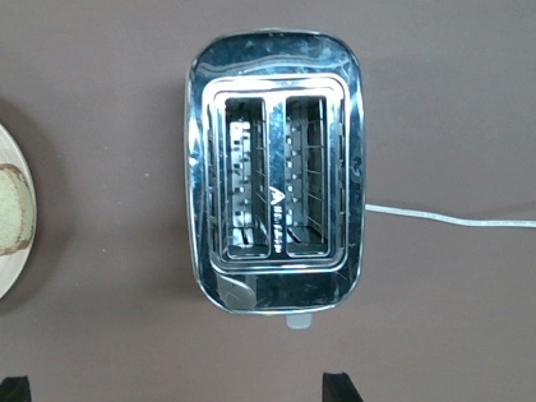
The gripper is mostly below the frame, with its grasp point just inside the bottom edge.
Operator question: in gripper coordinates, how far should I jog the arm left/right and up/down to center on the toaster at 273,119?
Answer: 0.07 m to the right, 0.10 m up
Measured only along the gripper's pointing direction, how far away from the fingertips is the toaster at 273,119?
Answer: 0.28 m
